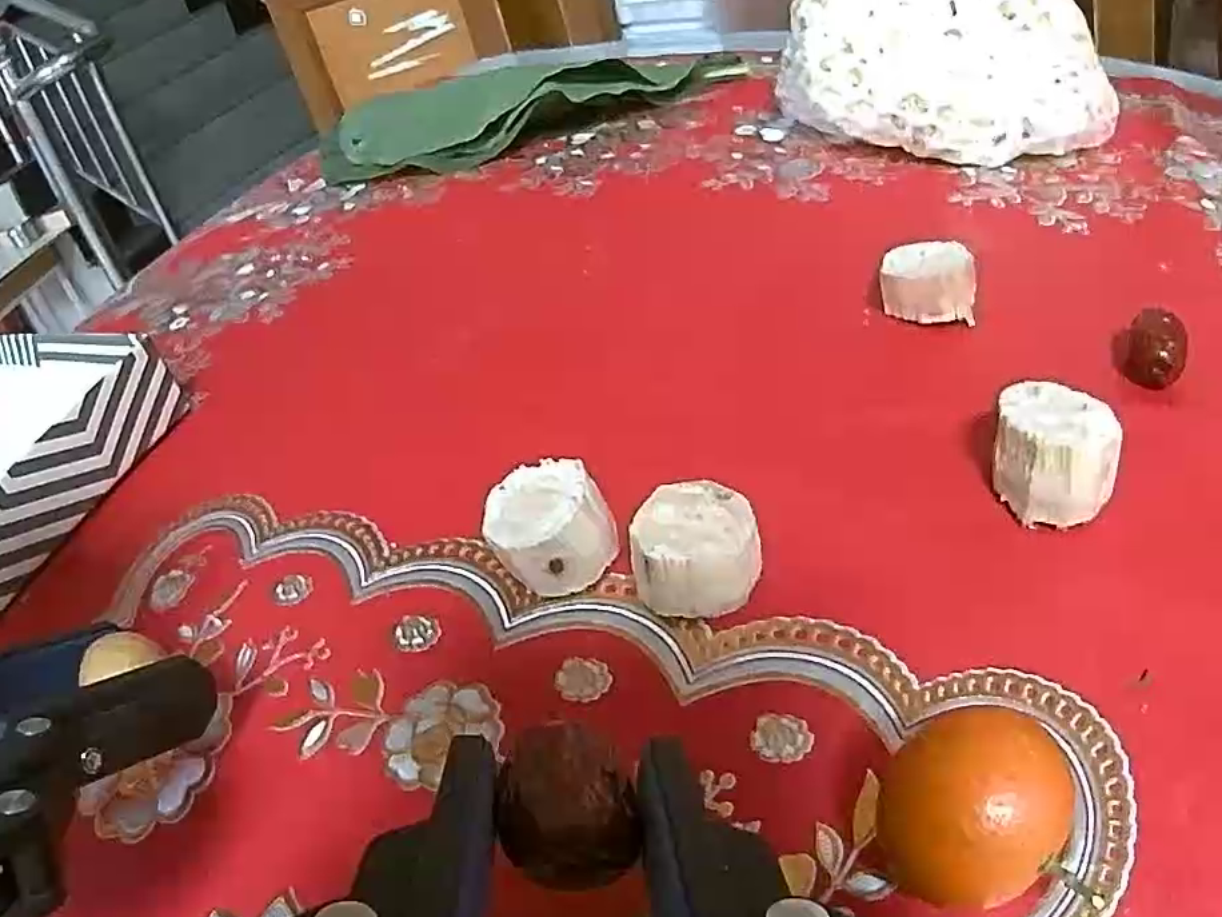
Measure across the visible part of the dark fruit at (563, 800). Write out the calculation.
True span ≈ 2.5 cm
Endpoints: (550, 724), (579, 889)
Apparent span = √((579 - 550)² + (889 - 724)²) = 168 px
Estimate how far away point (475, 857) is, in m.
0.093
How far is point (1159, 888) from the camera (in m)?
0.108
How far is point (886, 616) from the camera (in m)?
0.164
